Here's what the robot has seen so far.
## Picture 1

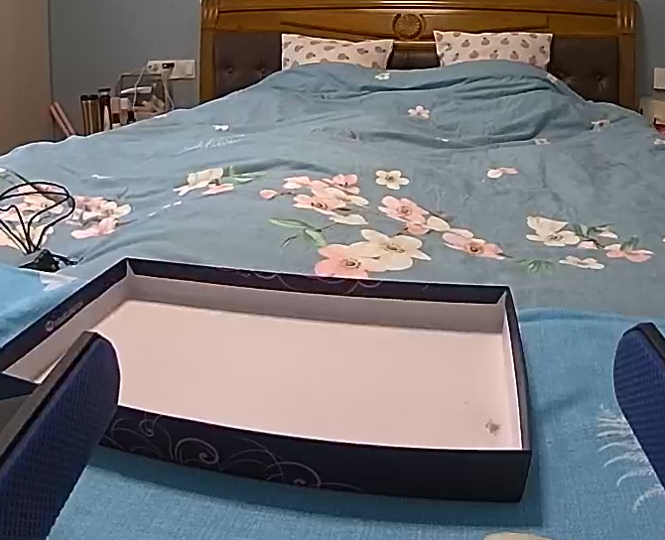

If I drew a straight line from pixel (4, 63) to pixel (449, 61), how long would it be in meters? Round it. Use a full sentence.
Between pixel (4, 63) and pixel (449, 61), the distance is 2.0m.
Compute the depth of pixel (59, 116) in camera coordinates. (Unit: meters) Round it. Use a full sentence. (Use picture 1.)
The camera depth at pixel (59, 116) is 2.8m.
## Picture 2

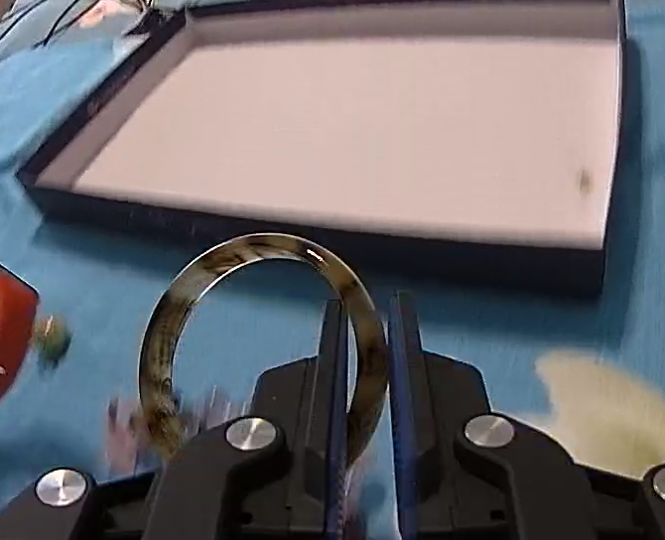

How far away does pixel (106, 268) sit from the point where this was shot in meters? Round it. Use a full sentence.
The depth of pixel (106, 268) is 0.3m.
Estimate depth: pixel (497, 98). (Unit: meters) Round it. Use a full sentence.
The depth of pixel (497, 98) is 0.3m.
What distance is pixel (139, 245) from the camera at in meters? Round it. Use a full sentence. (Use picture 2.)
Pixel (139, 245) sits 0.3m from the camera.
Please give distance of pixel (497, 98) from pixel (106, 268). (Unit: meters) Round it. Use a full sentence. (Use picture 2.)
In the real scene, pixel (497, 98) and pixel (106, 268) are separated by 0.2m, point to point.
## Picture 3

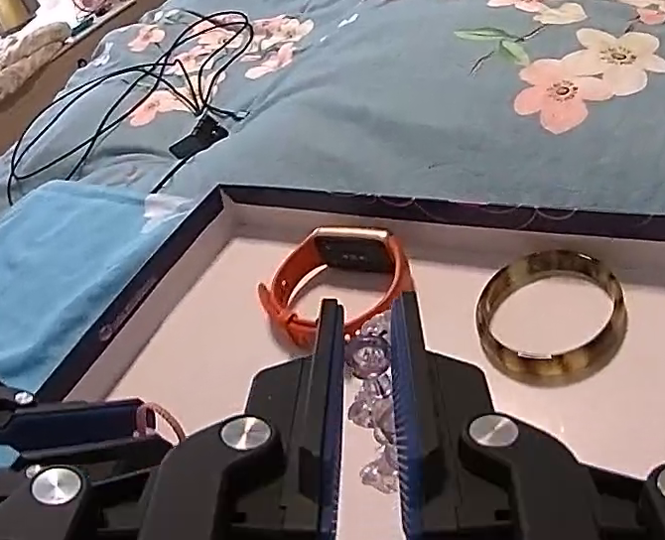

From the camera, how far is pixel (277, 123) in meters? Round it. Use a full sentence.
The camera sees pixel (277, 123) at a depth of 0.6m.
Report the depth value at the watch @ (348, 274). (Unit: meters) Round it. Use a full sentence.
Along the camera's viewing axis, the watch @ (348, 274) is 0.3m out.
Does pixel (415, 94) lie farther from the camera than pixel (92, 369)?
yes
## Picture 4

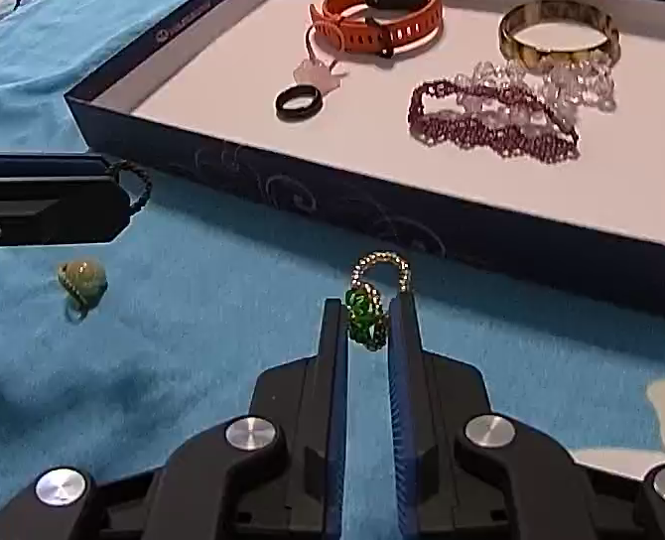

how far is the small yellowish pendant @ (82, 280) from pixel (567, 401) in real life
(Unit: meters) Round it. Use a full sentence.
Measured in 3D, the distance from pixel (567, 401) to the small yellowish pendant @ (82, 280) is 0.2m.
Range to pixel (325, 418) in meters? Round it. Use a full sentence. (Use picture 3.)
Seen from the camera, pixel (325, 418) lies at a depth of 0.1m.
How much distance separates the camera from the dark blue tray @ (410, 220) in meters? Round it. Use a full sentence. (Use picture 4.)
The z-distance from the camera to the dark blue tray @ (410, 220) is 0.2m.
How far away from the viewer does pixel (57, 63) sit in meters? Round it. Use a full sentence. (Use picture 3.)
The distance from the camera to pixel (57, 63) is 2.1m.
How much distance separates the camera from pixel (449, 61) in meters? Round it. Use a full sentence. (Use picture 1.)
The estimated depth of pixel (449, 61) from the camera is 2.1m.
